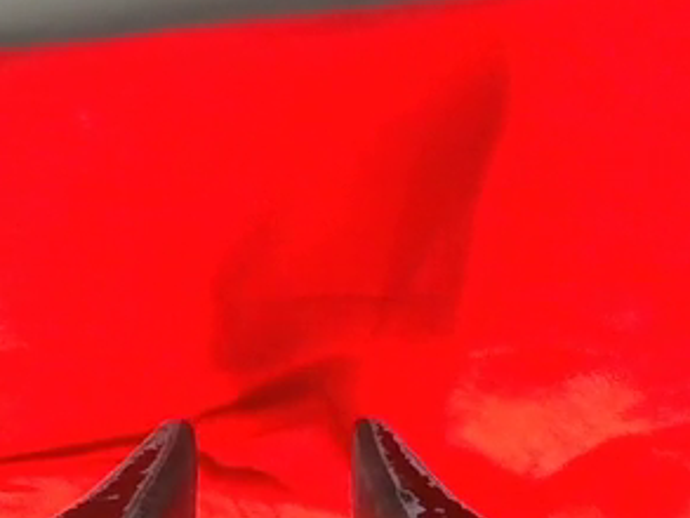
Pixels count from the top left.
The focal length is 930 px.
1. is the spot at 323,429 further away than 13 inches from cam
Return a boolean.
false
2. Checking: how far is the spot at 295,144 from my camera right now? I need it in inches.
6 inches
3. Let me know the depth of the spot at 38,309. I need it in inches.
6 inches
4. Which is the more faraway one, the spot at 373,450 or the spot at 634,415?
the spot at 634,415
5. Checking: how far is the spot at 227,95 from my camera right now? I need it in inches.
6 inches
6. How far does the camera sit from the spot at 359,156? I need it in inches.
6 inches
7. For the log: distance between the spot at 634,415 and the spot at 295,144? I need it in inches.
3 inches
